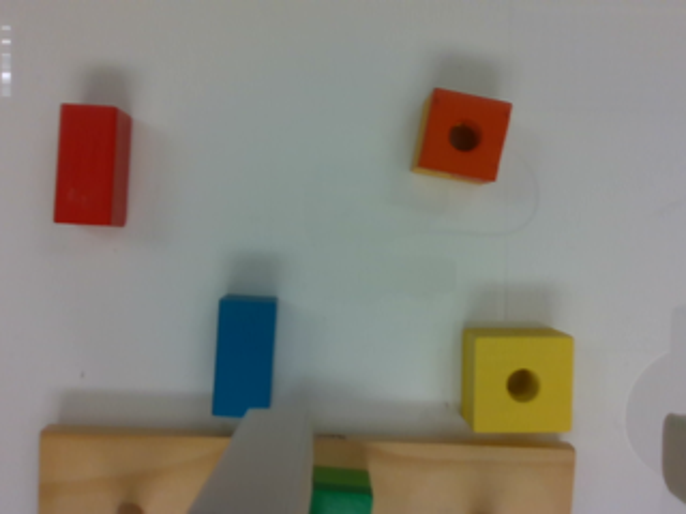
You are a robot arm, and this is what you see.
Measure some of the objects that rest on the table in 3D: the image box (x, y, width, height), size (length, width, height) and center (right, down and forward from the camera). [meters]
red rectangular block: [54, 105, 77, 122], [0.059, 0.030, 0.028], [-0.126, -0.046, 0.342] m
orange cube: [412, 88, 100, 94], [0.043, 0.042, 0.030], [0.059, -0.061, 0.344] m
yellow cube: [461, 328, 114, 105], [0.053, 0.052, 0.030], [0.090, 0.063, 0.351] m

